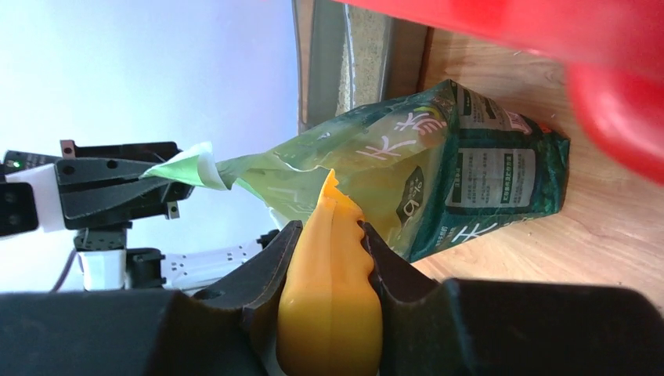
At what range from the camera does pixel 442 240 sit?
0.268 metres

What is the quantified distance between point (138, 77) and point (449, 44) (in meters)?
0.732

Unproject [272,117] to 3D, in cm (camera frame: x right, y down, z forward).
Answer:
(-15.6, -19.1, 94.0)

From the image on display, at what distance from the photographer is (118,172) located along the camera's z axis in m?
0.290

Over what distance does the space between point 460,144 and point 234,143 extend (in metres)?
0.769

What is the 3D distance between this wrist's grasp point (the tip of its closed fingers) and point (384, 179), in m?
0.070

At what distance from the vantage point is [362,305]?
2.90 inches

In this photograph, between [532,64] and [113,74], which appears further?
[113,74]

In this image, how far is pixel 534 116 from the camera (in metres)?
0.289

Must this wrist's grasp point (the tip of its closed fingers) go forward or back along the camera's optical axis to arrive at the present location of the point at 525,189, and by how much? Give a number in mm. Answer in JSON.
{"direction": "forward", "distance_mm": 109}

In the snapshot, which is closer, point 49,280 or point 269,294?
point 269,294

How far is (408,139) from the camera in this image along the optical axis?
216 mm

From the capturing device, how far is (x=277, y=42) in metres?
0.879

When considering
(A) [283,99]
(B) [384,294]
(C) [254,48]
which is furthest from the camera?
(A) [283,99]

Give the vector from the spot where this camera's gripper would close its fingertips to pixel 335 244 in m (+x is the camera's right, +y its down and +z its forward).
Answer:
(0.008, -0.001, -0.051)

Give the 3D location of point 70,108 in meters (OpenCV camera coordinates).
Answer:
(-0.597, -0.179, 0.767)

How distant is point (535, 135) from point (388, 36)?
7.30 inches

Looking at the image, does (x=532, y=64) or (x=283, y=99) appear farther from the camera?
(x=283, y=99)

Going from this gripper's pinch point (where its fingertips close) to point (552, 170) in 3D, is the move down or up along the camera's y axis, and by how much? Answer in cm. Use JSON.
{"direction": "up", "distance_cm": 3.0}

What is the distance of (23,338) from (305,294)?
5.0 centimetres

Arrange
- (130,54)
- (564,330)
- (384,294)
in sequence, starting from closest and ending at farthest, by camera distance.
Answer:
(564,330) → (384,294) → (130,54)

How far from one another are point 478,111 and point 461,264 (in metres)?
0.206

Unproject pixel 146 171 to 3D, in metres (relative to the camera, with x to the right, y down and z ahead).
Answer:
(-0.157, -0.012, 0.288)

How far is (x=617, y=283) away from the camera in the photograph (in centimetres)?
24.2

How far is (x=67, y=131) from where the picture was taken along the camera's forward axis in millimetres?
779

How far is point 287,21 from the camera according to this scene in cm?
87.2

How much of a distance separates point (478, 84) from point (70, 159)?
385 millimetres
